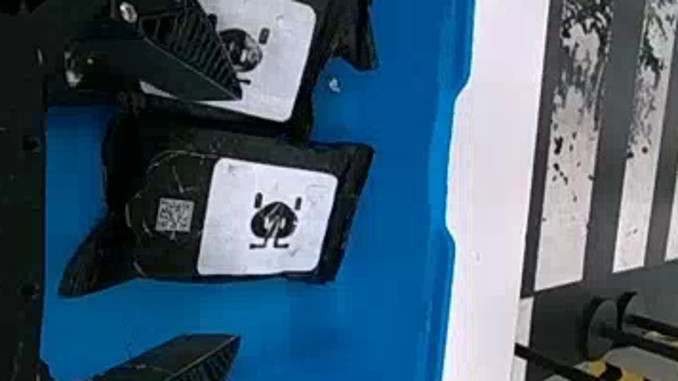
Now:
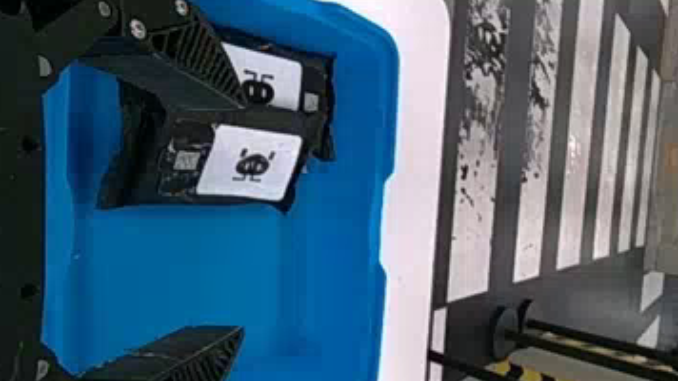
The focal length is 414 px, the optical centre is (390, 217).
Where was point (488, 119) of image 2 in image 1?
[588, 83]
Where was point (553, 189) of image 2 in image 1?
[665, 167]
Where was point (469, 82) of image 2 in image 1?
[567, 41]
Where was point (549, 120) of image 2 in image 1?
[663, 86]
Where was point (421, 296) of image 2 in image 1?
[508, 281]
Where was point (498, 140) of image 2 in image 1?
[599, 108]
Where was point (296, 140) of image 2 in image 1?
[305, 14]
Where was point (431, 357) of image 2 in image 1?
[515, 350]
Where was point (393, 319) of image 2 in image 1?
[467, 310]
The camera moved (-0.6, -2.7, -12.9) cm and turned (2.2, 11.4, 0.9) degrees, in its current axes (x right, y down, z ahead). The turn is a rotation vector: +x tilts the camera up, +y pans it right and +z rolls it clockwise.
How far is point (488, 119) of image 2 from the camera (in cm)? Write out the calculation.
In image 1: (588, 83)
Lens distortion: small
Corrected for the turn = (588, 83) rotated by (-2.2, -11.4, -0.9) degrees = (491, 107)
Parallax in y = 107 − 119 = -12 px
Pixels from centre = 107 − 217 = -110 px
Depth = (focal length × move down − pixels from centre × move ahead) / parallax = (414 × (-2.7) − (-110) × (-12.9)) / (-12) = (-1117.8 − 1419) / (-12) = -2536.8 / (-12) = 211.4 cm
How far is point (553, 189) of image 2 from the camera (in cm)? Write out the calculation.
In image 1: (665, 167)
Lens distortion: small
Corrected for the turn = (665, 167) rotated by (-2.2, -11.4, -0.9) degrees = (558, 184)
Parallax in x = 558 − 553 = 5 px, too small to triangulate
Depth by eye ≈ 290.5 cm
